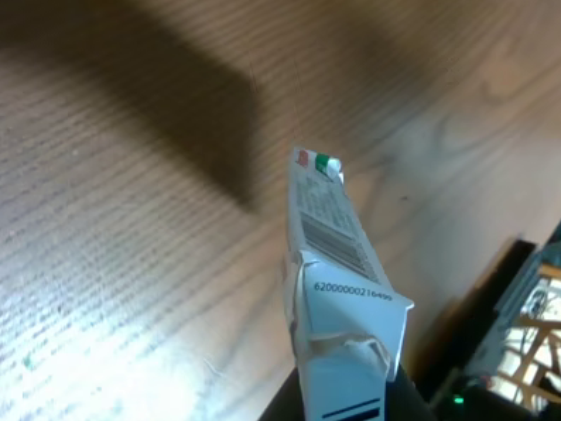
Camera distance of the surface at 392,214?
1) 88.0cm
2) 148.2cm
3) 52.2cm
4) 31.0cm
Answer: 4
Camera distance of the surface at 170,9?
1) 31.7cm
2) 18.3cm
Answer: 2
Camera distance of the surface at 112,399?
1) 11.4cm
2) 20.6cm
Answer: 2
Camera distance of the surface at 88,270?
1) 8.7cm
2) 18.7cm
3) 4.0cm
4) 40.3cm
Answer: 2
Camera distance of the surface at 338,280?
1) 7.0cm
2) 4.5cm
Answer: 1
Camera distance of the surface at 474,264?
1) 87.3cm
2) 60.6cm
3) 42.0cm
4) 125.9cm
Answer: 3
